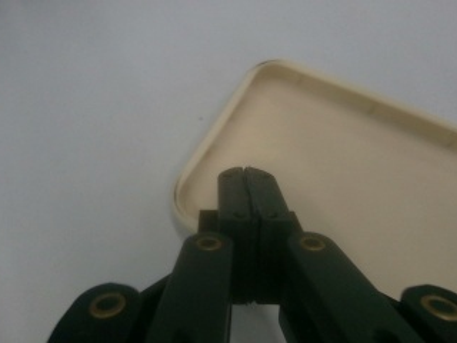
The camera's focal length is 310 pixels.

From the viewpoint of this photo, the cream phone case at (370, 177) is one hundred twenty-two millimetres away.
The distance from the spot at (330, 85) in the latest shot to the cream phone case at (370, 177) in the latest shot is forty-two millimetres.
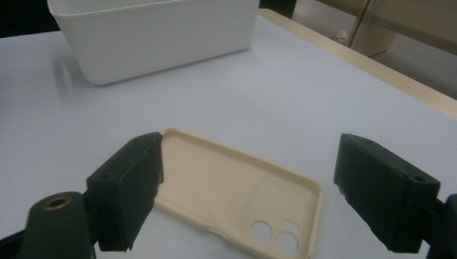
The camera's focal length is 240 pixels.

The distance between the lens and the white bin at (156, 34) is three hundred one millimetres.
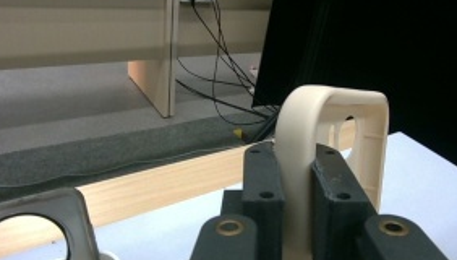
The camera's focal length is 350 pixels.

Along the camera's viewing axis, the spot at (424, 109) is one thousand one hundred twenty-three millimetres out.
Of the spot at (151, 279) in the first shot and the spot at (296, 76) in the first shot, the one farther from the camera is the spot at (296, 76) in the first shot.
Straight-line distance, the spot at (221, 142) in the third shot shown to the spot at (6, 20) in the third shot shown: nine hundred eighty millimetres.
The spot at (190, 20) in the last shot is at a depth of one thousand six hundred fifty-nine millimetres.
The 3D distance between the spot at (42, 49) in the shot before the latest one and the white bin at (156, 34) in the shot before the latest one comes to two hundred sixteen millimetres.
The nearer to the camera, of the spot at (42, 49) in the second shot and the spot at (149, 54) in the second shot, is the spot at (149, 54) in the second shot.
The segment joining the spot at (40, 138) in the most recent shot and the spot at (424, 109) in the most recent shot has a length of one thousand five hundred seventy-six millimetres.
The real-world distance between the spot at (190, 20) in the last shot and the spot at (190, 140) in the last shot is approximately five hundred sixty-one millimetres.
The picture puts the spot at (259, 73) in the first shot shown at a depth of one hundred thirty-eight millimetres.
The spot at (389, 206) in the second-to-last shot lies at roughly sixty-nine millimetres from the camera.
